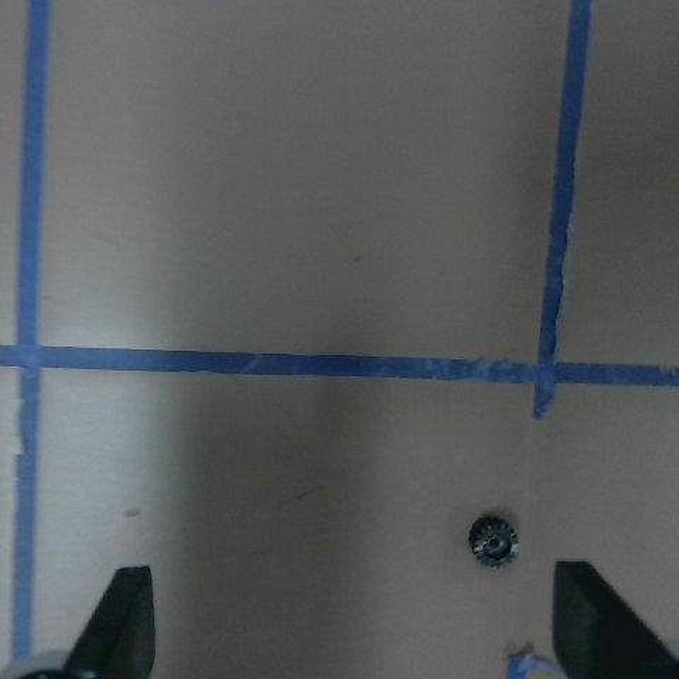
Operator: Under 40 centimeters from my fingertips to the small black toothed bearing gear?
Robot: yes
